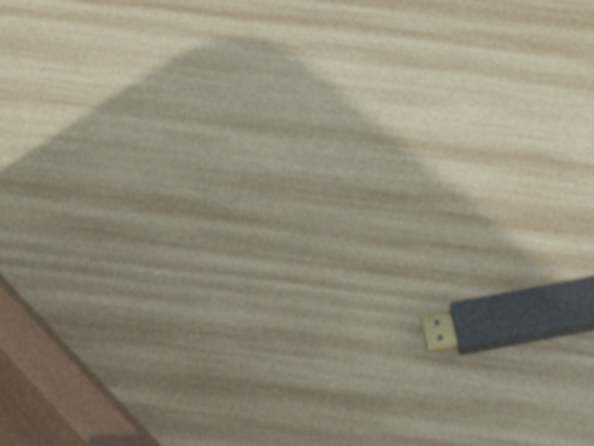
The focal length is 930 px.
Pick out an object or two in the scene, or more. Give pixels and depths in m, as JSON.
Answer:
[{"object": "plug", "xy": [531, 314], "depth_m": 0.201}]

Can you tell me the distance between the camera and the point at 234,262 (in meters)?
0.220

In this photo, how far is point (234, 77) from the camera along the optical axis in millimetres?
243

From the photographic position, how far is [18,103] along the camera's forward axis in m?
0.245

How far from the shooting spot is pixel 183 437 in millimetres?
203

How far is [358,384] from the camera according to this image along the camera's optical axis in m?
0.204

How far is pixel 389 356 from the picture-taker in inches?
8.11

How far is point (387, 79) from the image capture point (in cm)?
23.9

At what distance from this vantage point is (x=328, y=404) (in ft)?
0.665

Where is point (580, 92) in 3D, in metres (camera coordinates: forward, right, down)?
(0.232, 0.072, -0.034)
